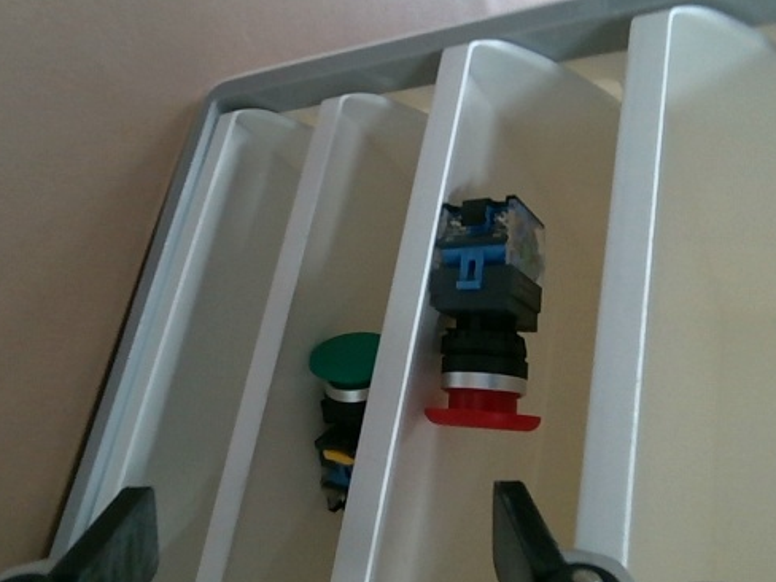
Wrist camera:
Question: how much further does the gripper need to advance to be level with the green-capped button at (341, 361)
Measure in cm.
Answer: That'd be 9 centimetres.

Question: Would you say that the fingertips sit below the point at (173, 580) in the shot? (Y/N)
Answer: N.

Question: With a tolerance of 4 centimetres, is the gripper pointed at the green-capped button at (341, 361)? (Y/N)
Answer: Y.

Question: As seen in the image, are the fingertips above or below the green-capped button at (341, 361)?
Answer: In the image, the fingertips are below the green-capped button at (341, 361).

